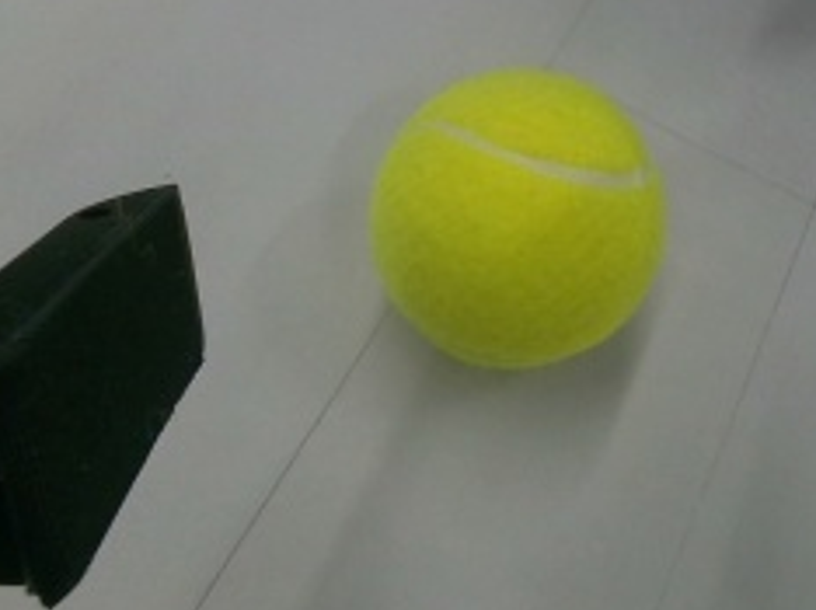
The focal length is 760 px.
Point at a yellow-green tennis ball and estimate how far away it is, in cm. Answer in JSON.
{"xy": [517, 210], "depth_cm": 14.4}
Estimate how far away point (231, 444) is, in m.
0.178
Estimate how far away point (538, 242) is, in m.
0.145
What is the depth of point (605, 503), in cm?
18.4
